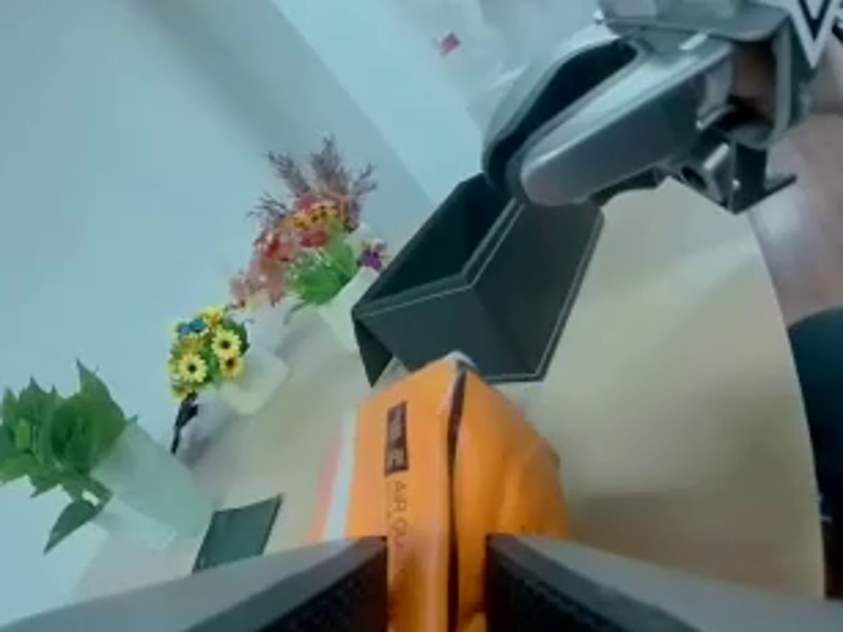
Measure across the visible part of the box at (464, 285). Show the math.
Physical size ≈ 14.5 cm
Opposite edges: (393, 259), (563, 323)
Size in the image = √((563 − 393)² + (323 − 259)²) = 182 px
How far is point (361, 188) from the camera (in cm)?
76.7
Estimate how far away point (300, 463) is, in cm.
39.9
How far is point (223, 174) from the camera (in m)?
1.05
